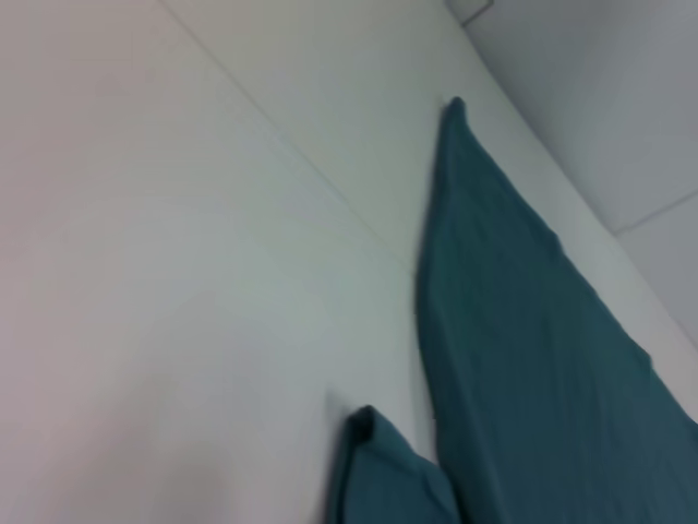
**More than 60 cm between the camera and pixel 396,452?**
No.

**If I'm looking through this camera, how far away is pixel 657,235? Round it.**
102 cm.

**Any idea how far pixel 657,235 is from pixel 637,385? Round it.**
42 cm.

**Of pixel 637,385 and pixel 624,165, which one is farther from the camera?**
Pixel 624,165.

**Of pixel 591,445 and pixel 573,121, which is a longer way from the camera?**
Pixel 573,121.

